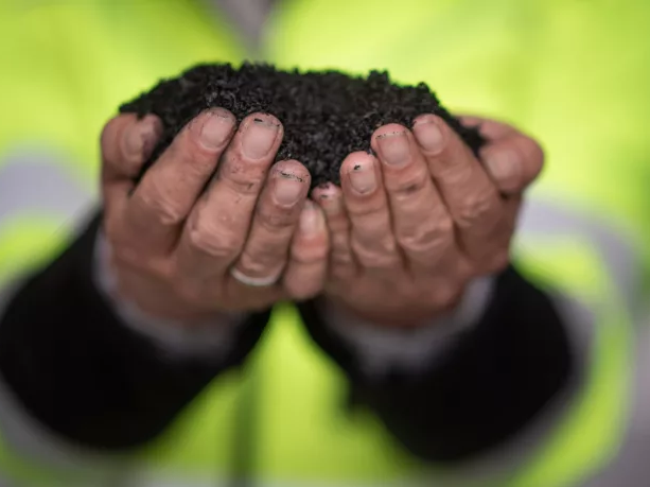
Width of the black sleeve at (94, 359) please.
A grasp on the black sleeve at (94, 359) requires a jaw opening of about 11.8 centimetres.
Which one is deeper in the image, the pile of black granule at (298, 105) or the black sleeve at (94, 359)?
Comparing the black sleeve at (94, 359) with the pile of black granule at (298, 105), the object at greater depth is the black sleeve.
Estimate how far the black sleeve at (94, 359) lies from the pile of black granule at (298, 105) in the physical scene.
From the pile of black granule at (298, 105) to the black sleeve at (94, 359) it is 18.5 centimetres.
